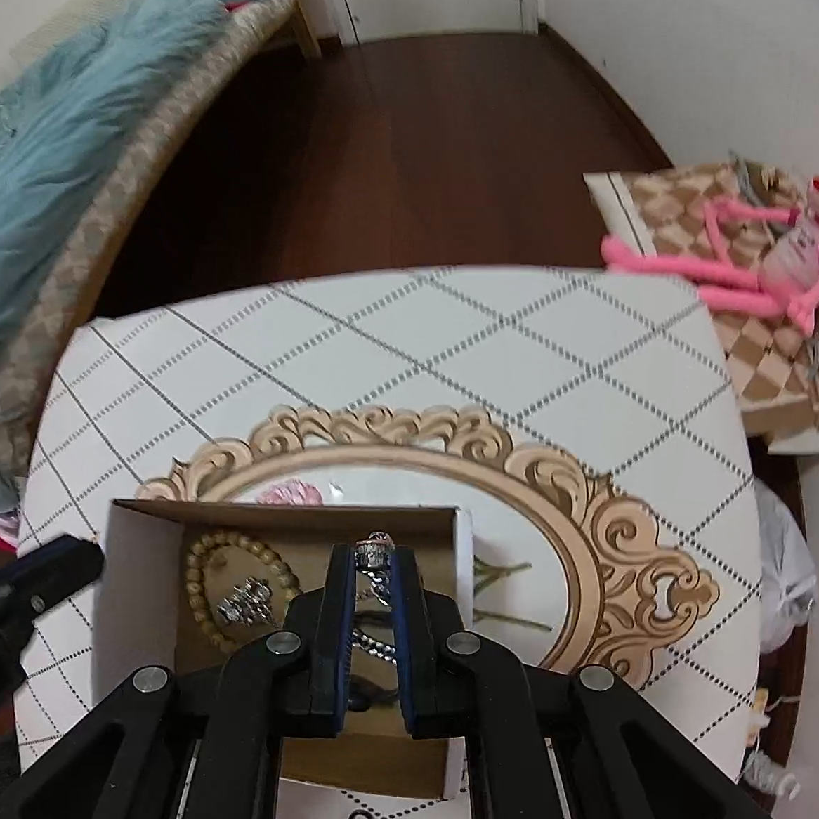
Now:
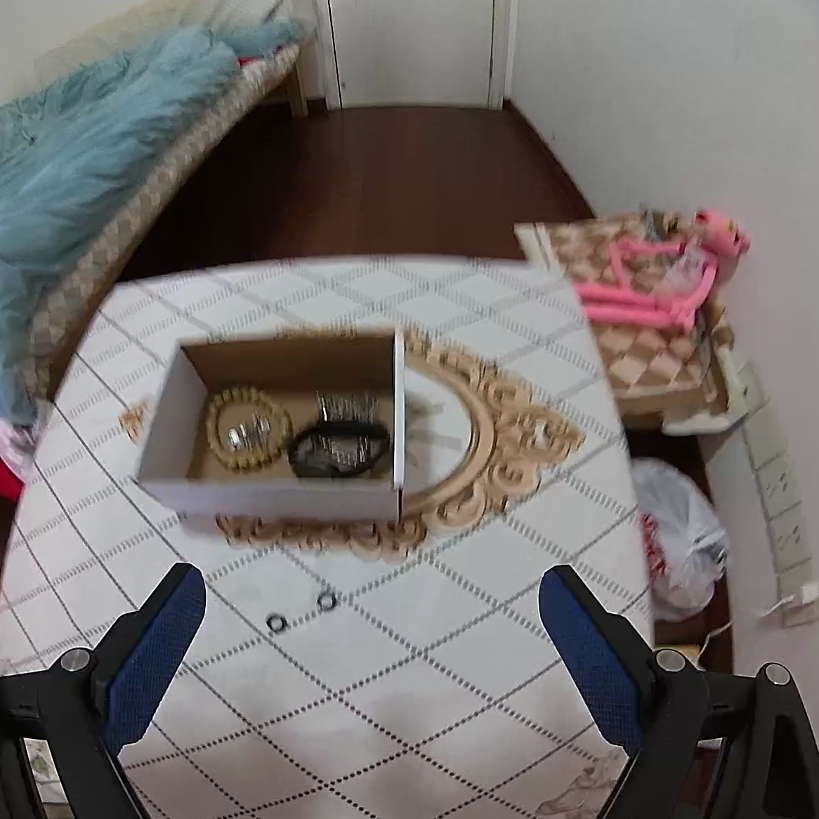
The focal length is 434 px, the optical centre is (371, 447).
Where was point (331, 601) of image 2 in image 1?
out of view
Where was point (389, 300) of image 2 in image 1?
[444, 348]
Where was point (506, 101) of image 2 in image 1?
[542, 24]
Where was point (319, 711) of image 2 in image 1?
out of view
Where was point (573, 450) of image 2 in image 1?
[703, 614]
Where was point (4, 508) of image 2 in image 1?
hidden
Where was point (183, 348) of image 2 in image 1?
[126, 506]
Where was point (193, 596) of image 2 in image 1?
on the gripper
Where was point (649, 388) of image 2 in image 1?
[758, 401]
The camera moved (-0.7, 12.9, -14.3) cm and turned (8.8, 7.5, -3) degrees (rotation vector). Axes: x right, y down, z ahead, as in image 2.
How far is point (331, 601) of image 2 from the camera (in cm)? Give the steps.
Same point in image 1: out of view, so can't triangulate
Depth ≈ 28.4 cm
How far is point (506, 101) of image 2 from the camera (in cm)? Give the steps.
Same point in image 1: (542, 24)
Lens distortion: too large to triangulate
Depth ≈ 166.1 cm
